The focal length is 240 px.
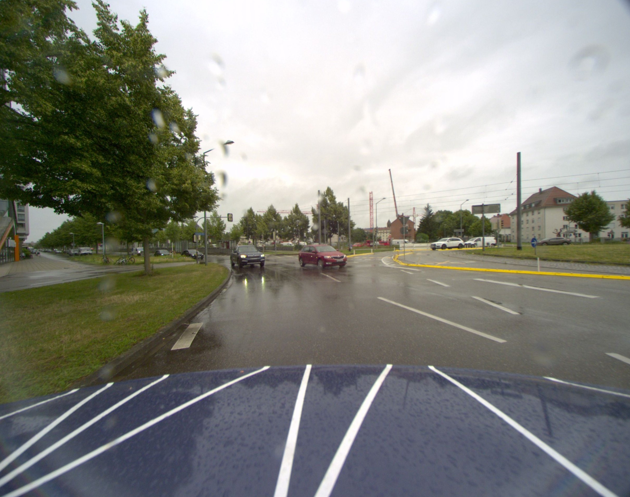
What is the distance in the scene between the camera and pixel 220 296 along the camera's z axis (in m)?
7.89

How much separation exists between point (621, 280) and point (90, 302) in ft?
54.5

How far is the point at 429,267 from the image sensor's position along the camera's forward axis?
1226 centimetres

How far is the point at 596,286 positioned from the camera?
23.1ft

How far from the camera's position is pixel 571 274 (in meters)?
8.75

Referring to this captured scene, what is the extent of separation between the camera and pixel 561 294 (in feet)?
20.4

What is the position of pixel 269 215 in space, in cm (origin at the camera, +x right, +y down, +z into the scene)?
(-1305, -927, 6710)

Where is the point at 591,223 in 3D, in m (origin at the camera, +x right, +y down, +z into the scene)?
(60.92, -5.55, 54.20)

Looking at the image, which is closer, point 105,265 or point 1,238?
point 105,265

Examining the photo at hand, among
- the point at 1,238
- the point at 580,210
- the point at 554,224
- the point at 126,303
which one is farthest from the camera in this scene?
the point at 554,224

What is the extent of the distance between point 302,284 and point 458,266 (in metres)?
8.23

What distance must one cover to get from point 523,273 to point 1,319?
54.7 ft

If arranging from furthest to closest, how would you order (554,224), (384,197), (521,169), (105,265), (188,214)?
(554,224), (384,197), (105,265), (521,169), (188,214)

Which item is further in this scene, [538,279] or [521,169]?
[521,169]

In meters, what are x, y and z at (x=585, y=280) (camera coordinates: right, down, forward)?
(8.51, 1.00, 7.74)

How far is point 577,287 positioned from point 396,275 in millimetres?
5319

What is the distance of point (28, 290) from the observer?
1046cm

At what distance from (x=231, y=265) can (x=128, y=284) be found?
9275mm

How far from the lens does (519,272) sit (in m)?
9.87

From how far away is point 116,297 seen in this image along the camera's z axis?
8.48 meters

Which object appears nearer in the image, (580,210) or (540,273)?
(540,273)

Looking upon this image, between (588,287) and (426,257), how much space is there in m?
11.8

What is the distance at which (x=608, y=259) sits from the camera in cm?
1073
